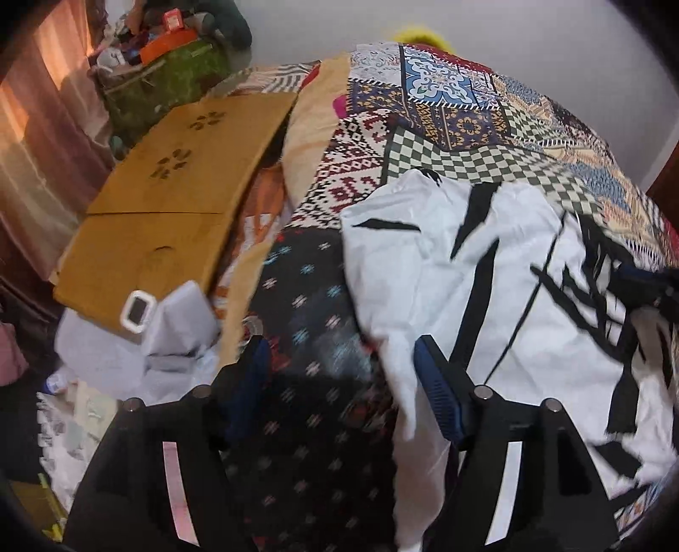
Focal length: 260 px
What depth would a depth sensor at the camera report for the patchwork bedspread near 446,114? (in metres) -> 0.348
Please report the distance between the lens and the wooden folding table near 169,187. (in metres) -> 0.301
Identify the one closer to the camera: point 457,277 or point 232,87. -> point 457,277
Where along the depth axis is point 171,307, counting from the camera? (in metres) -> 0.194
